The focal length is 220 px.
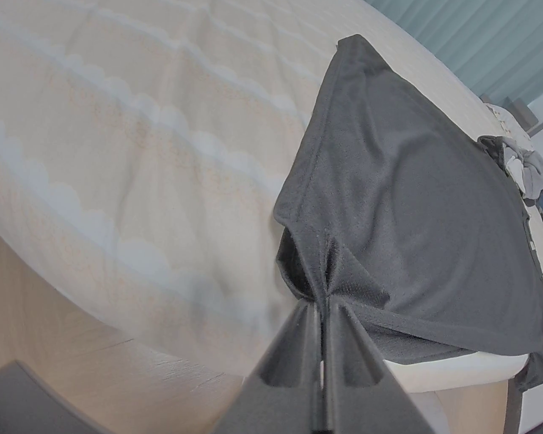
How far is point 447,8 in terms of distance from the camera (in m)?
0.701

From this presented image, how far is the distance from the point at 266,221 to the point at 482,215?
297 millimetres

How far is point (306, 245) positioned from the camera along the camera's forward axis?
0.112 metres

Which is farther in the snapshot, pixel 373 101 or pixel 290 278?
pixel 373 101

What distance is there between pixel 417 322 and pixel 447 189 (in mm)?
168

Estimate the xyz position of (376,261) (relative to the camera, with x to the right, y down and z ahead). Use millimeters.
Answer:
(69, 32, 136)

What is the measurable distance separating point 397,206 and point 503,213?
0.302m

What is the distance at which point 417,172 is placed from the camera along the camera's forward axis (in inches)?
7.52

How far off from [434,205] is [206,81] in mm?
239

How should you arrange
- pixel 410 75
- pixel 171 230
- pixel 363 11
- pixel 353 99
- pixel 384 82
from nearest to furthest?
1. pixel 171 230
2. pixel 353 99
3. pixel 384 82
4. pixel 410 75
5. pixel 363 11

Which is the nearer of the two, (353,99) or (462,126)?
(353,99)

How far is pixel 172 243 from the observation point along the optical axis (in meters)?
0.109

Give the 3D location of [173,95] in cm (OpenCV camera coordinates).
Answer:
(-7.2, -8.2, 13.8)

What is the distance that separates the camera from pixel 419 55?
0.551m

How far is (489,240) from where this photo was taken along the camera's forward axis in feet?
0.651

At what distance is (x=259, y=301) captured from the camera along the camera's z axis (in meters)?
0.113

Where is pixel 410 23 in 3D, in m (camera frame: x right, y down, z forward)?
(0.853, -1.270, 0.899)

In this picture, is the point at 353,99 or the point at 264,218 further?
the point at 353,99

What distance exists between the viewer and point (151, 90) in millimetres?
133

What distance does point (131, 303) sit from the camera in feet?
0.332

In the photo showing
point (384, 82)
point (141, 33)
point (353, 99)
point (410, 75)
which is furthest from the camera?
point (410, 75)

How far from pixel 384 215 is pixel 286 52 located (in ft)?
0.694

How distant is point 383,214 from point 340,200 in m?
0.040
